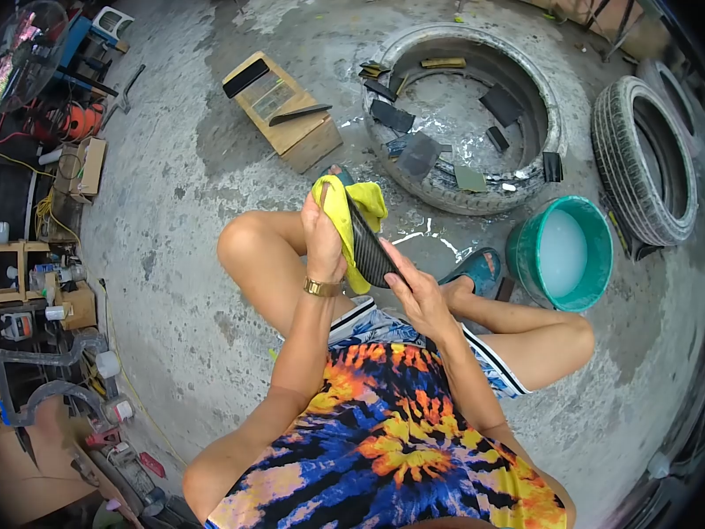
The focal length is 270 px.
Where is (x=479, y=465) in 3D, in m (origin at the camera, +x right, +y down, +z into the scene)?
(0.138, 0.211, 0.204)

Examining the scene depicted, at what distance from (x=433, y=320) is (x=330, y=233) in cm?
17.6

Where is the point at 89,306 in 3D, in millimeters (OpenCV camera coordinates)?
(-1535, 256, 1009)

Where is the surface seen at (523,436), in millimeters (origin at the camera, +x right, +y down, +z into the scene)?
(666, 656, 722)

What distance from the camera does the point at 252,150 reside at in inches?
34.32

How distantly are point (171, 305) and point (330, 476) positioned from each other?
1063 mm

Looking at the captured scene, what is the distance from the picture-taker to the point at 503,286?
0.73m

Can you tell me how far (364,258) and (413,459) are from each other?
0.26 meters

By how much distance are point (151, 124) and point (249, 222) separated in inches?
45.09

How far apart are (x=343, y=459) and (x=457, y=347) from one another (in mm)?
222

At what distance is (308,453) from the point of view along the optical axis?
213mm

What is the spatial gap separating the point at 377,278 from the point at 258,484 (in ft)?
0.95

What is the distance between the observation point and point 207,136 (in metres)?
0.89

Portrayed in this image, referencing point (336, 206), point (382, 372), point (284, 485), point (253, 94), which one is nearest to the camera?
point (284, 485)

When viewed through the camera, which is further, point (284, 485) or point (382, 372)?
point (382, 372)

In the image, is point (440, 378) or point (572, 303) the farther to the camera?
point (572, 303)

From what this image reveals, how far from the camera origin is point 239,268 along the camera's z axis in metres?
0.40

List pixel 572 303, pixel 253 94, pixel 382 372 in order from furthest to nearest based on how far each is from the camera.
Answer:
pixel 253 94
pixel 572 303
pixel 382 372

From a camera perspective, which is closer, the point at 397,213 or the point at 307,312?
the point at 307,312

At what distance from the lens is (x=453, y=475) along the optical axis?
0.599ft

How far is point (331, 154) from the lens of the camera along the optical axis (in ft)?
2.73

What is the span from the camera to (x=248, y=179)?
34.33 inches

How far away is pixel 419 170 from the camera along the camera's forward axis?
561 millimetres
